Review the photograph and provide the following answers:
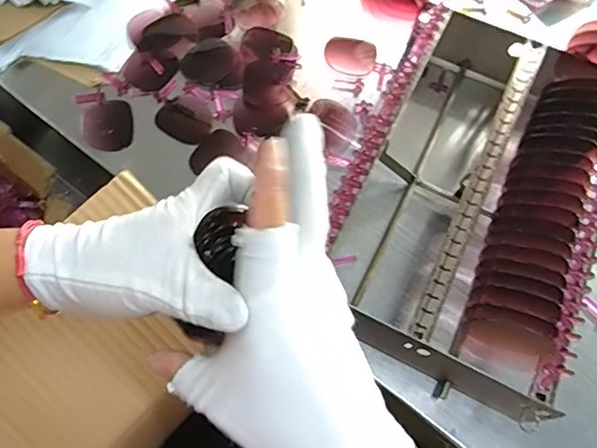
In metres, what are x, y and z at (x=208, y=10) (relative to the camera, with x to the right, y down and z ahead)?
(-0.098, -0.224, 0.564)

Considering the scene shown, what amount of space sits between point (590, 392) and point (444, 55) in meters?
0.332

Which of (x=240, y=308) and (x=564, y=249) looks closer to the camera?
(x=240, y=308)

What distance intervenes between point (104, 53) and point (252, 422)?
1.380 feet

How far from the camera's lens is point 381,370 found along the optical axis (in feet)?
1.401

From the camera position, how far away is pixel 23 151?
19.33 inches

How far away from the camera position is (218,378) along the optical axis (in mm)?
240

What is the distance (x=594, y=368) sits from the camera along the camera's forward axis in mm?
453

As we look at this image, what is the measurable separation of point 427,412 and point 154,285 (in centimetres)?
27.3

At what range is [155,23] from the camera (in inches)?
21.40

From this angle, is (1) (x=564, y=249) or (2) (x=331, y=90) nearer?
(1) (x=564, y=249)

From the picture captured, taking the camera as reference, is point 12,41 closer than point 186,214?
No

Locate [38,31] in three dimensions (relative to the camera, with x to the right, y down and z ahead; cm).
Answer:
(-26.0, -19.1, 50.8)

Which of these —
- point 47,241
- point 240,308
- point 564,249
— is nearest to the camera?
point 240,308

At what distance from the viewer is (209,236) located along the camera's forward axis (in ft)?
0.838

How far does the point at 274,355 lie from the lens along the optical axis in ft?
0.755

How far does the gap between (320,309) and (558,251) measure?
20.4 cm

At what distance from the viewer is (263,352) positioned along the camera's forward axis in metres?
0.231

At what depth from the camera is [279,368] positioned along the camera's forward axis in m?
0.230

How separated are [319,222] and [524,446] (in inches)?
11.38

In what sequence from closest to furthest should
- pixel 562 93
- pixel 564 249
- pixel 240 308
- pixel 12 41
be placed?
pixel 240 308 < pixel 564 249 < pixel 562 93 < pixel 12 41

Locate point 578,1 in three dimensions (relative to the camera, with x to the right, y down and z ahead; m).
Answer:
(0.288, -0.232, 0.621)

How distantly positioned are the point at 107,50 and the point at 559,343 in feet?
1.513
